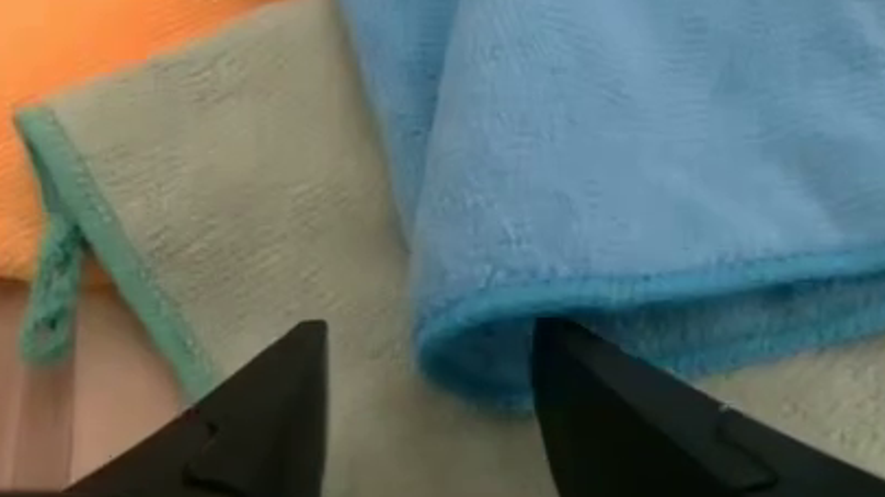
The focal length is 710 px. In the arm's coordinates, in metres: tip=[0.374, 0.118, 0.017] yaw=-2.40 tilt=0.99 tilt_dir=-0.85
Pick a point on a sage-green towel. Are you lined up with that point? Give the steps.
Sage-green towel: pixel (209, 156)
Spot straight below the gripper: (427, 345)
Error right in the picture ≈ -0.040 m
Error up in the picture ≈ 0.045 m
Picture right, in the arm's axes = (cos(yaw), sin(yaw)) = (cos(-2.40), sin(-2.40)) = (-0.737, -0.675)
Picture up, in the arm's axes = (-sin(yaw), cos(yaw)) = (0.675, -0.737)
Move = error right × picture right + error up × picture up = -0.040 × (-0.737, -0.675) + 0.045 × (0.675, -0.737) = (0.060, -0.006) m
New position = tip + move = (0.374, 0.118) + (0.060, -0.006) = (0.434, 0.112) m
Length of the move = √(0.060² + (-0.006)²) = 0.060 m
Lined up (within 0.02 m)? 0.060 ≥ 0.02, so no
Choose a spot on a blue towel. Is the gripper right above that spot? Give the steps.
Blue towel: pixel (704, 27)
Spot straight below the gripper: (427, 345)
Error right in the picture ≈ 0.053 m
Error up in the picture ≈ 0.057 m
Picture right, in the arm's axes = (cos(yaw), sin(yaw)) = (cos(-2.40), sin(-2.40)) = (-0.737, -0.675)
Picture up, in the arm's axes = (-sin(yaw), cos(yaw)) = (0.675, -0.737)
Move = error right × picture right + error up × picture up = 0.053 × (-0.737, -0.675) + 0.057 × (0.675, -0.737) = (-0.001, -0.078) m
New position = tip + move = (0.374, 0.118) + (-0.001, -0.078) = (0.373, 0.040) m
Length of the move = √((-0.001)² + (-0.078)²) = 0.078 m
Lined up (within 0.02 m)? 0.078 ≥ 0.02, so no
